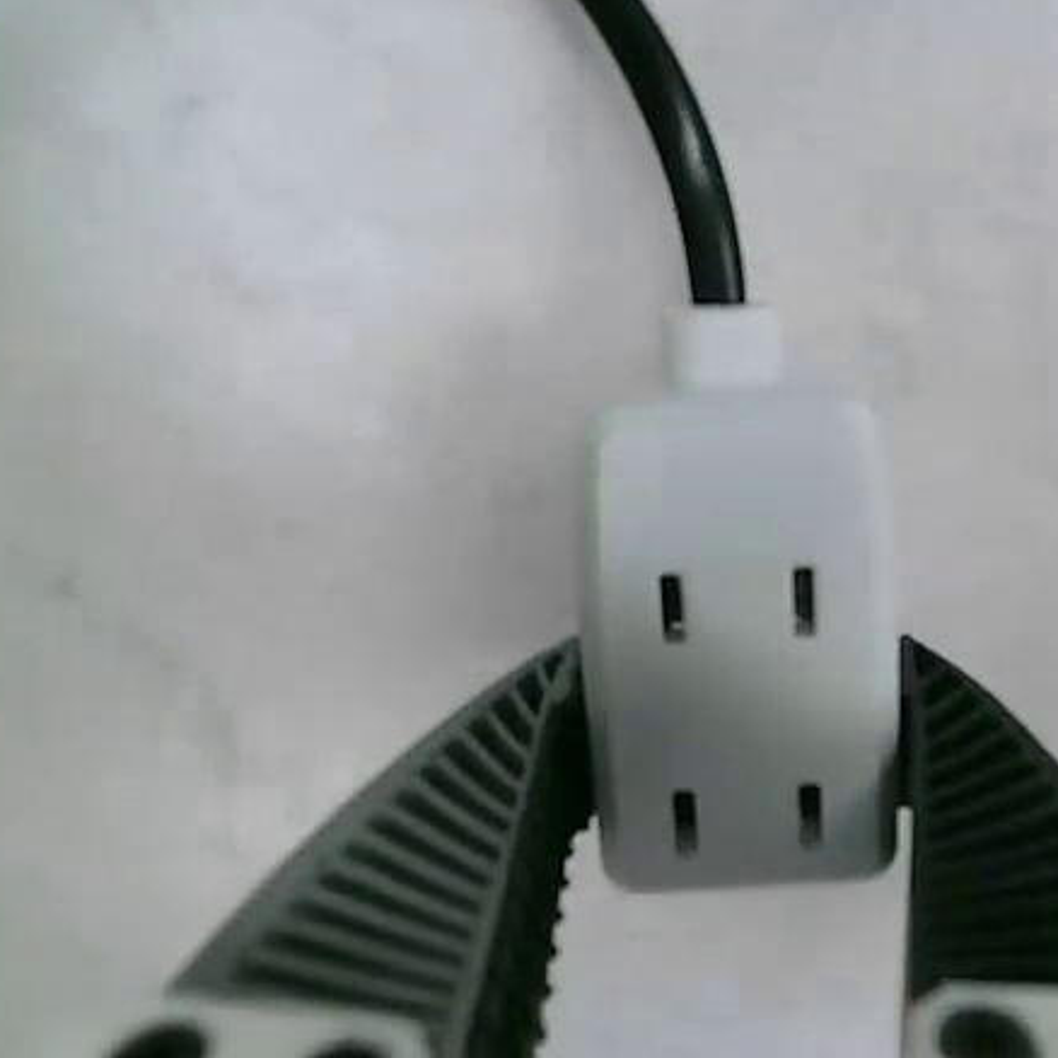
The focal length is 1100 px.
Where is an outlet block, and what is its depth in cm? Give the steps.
Location: (737, 506)
Edge pixels: (721, 393), (758, 885)
Size in the image = sqrt((758 - 721)**2 + (885 - 393)**2) = 493 px
Physical size ~ 5.0 cm
Distance = focal length * physical size / size in the image = 1100 * 5.0 / 493 = 11.2 cm
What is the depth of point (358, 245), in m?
0.12
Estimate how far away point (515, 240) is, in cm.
12.4
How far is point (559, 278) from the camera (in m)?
0.13
